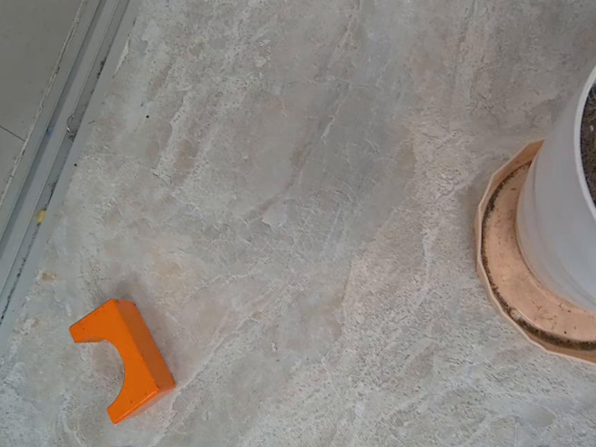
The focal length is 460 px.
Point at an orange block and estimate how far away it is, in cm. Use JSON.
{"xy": [113, 323], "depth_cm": 26.5}
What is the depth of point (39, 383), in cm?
28.6
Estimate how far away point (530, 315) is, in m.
0.292
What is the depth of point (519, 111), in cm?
32.8
